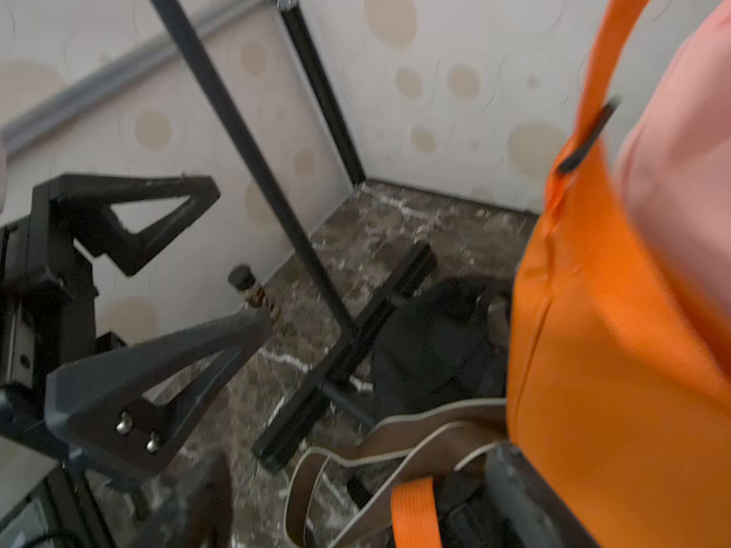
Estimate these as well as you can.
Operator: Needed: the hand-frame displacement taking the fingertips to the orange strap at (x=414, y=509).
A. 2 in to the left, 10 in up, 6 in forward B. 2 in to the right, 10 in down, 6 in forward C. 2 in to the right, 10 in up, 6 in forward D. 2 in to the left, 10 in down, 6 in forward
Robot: B
